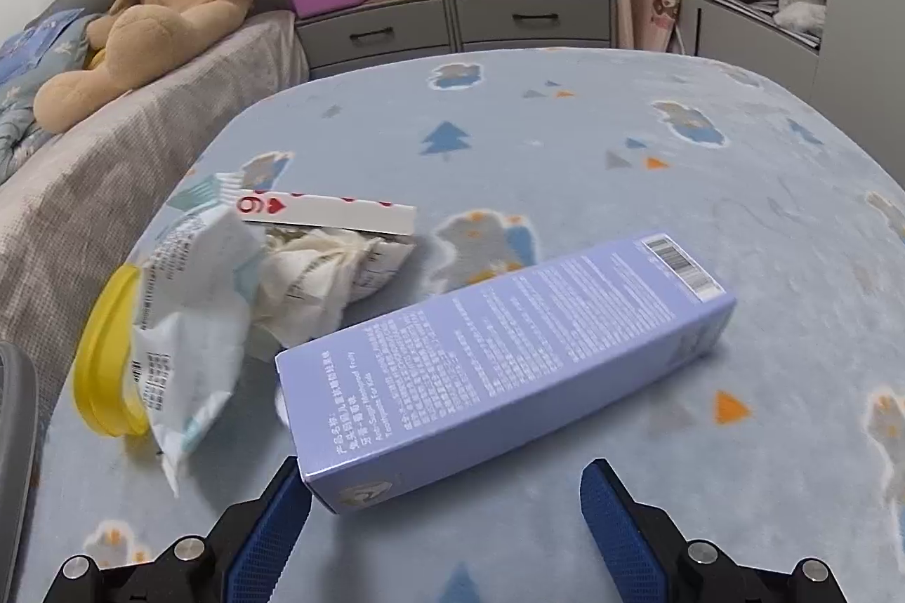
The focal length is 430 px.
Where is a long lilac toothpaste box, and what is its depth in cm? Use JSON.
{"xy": [397, 402], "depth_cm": 11.0}
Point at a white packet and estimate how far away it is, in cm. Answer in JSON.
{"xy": [199, 282], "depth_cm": 12.2}
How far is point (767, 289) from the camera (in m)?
0.164
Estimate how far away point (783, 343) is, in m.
0.146
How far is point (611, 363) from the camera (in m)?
0.118
